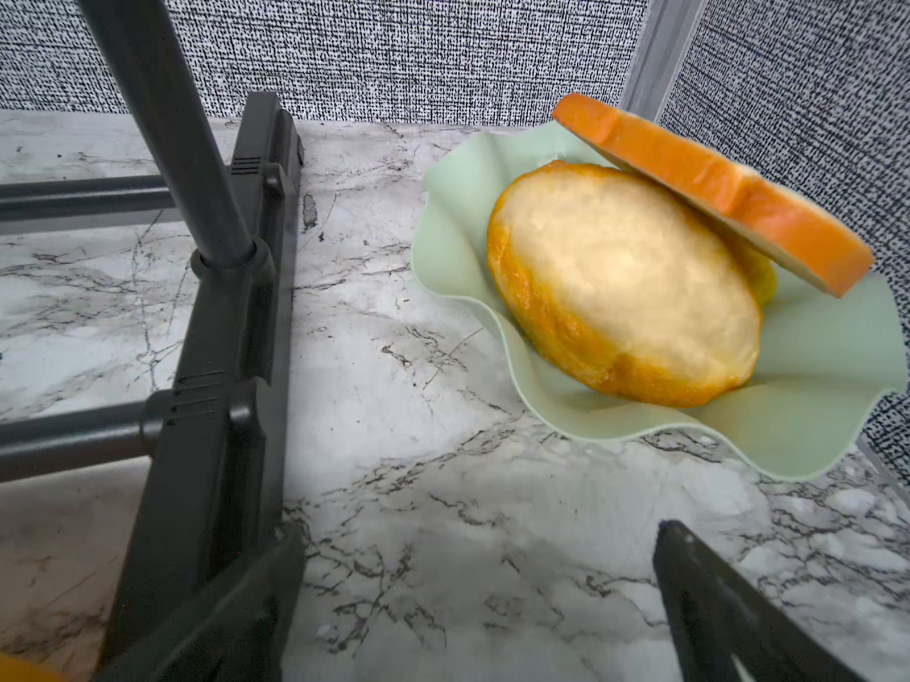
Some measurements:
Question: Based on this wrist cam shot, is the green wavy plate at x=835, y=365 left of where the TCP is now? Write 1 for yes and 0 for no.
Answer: 0

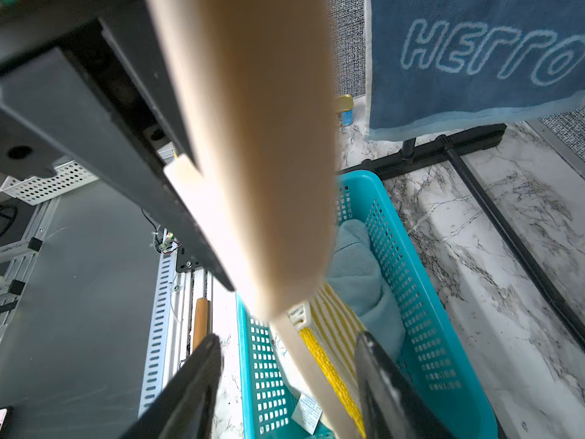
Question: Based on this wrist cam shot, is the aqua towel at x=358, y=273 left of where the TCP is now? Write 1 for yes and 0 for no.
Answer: 0

